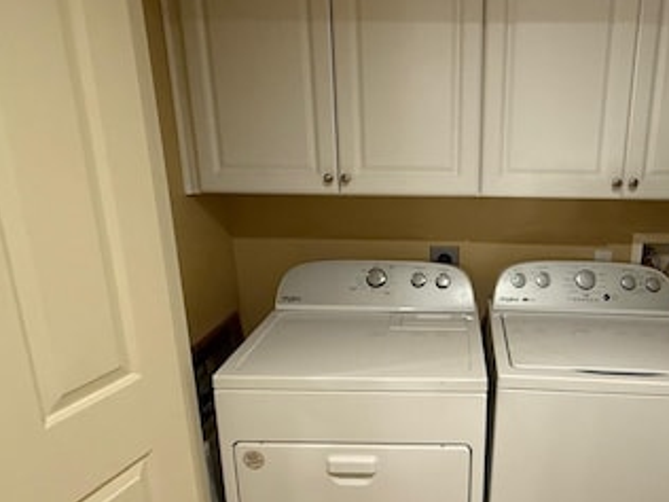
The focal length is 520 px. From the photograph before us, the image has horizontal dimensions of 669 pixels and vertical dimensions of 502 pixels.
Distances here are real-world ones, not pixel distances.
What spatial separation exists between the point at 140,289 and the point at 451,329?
2.85 feet

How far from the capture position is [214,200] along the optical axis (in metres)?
2.04

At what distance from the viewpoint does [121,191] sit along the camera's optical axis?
3.80 ft

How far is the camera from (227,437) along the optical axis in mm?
1466

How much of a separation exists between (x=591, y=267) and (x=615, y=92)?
0.59 meters

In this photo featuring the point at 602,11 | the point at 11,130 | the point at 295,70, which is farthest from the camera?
the point at 295,70

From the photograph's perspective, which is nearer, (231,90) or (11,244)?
(11,244)

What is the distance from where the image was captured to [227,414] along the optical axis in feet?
4.73

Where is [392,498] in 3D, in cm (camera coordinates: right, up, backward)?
(17, -68, -140)

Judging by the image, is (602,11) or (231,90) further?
(231,90)

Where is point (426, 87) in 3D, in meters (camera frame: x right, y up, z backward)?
(0.29, 0.48, -1.55)

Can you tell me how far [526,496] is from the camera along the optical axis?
1.32 m

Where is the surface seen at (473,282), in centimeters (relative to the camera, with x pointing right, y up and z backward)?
(55, -13, -196)

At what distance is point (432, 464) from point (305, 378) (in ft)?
1.34

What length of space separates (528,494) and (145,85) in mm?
1351

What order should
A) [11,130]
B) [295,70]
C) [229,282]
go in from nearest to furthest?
1. [11,130]
2. [295,70]
3. [229,282]

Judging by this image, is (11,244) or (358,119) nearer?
(11,244)

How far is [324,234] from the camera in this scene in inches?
81.1

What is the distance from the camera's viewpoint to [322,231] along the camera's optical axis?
2061 millimetres

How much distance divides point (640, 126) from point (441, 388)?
0.97 metres

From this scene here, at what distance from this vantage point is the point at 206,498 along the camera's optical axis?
5.01ft

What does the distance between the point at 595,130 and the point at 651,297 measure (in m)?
0.61

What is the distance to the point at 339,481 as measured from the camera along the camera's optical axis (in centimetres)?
142
